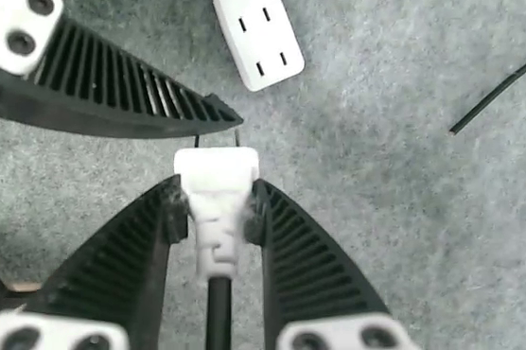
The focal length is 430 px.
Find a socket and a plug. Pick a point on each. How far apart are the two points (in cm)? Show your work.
Socket: pixel (257, 28), depth ≈ 19.6 cm
Plug: pixel (217, 170), depth ≈ 12.4 cm
Offset in the image plane ≈ 5.9 cm
Depth offset = 19.6 - 12.4 = 7.2 cm
Total distance = √(offset in the image plane² + depth offset²) = √(5.9² + 7.2²) = 9.3 cm
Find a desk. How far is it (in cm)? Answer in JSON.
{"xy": [385, 85], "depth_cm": 22.7}
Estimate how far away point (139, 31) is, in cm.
21.1
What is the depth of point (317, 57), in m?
0.221
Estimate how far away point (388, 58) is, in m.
0.223
